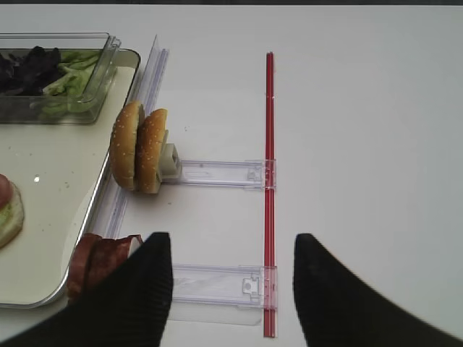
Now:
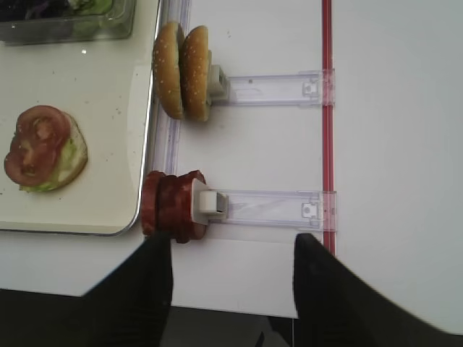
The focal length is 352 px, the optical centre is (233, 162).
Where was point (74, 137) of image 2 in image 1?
[13, 204]
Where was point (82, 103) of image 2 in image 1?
[31, 175]
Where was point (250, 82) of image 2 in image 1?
[201, 166]
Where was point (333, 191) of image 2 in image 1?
[274, 266]
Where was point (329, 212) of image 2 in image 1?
[270, 288]
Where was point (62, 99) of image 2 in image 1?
[12, 171]
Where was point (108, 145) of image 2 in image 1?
[48, 216]
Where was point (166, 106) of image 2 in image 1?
[117, 170]
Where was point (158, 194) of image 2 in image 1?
[92, 252]
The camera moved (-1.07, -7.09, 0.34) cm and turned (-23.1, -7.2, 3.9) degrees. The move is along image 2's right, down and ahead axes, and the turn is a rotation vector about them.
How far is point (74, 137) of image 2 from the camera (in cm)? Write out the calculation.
Same point in image 1: (13, 204)
Lens distortion: small
Corrected for the turn = (13, 204) rotated by (23.1, 7.2, -3.9) degrees = (64, 74)
Shift in y = 74 − 137 = -63 px
Pixels from centre = 74 − 162 = -88 px
Depth = (focal length × move down − pixels from centre × move ahead) ÷ shift = (352 × (-7.09) − (-88) × 0.34) ÷ (-63) = (-2495.68 − (-29.92)) ÷ (-63) = -2465.76 ÷ (-63) = 39.1 cm
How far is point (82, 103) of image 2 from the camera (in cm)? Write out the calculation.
Same point in image 1: (31, 175)
Lens distortion: small
Corrected for the turn = (31, 175) rotated by (23.1, 7.2, -3.9) degrees = (73, 44)
Shift in y = 44 − 103 = -59 px
Pixels from centre = 44 − 162 = -118 px
Depth = (focal length × move down − pixels from centre × move ahead) ÷ shift = (352 × (-7.09) − (-118) × 0.34) ÷ (-59) = (-2495.68 − (-40.12)) ÷ (-59) = -2455.56 ÷ (-59) = 41.6 cm
